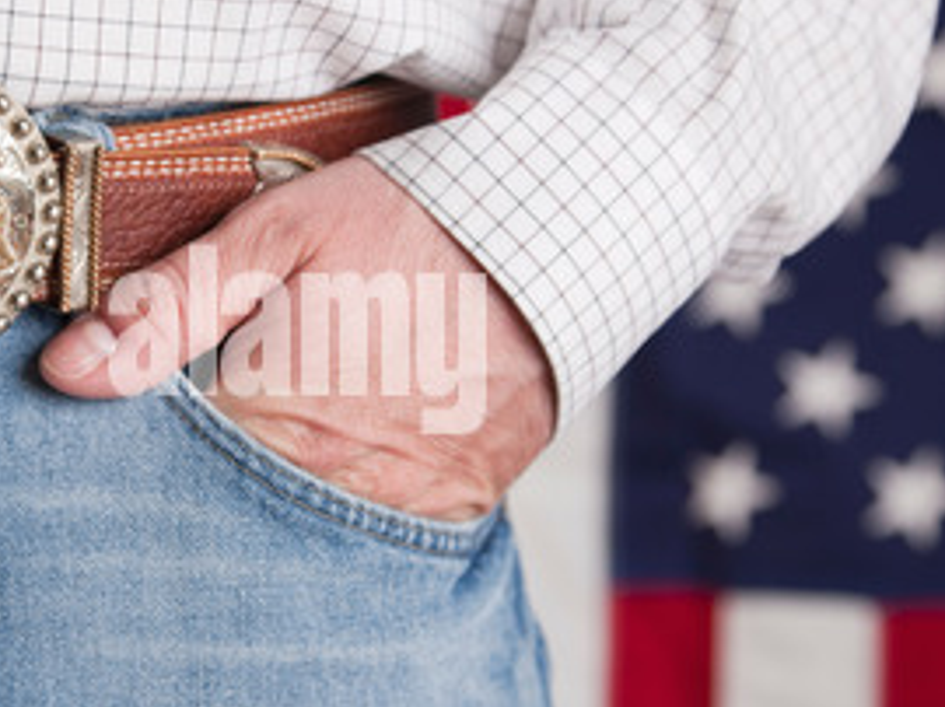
the belt loop near (x=82, y=229) tip-to-tip length: 37 mm.
range to the white star on flag near (x=915, y=498): 883 mm.
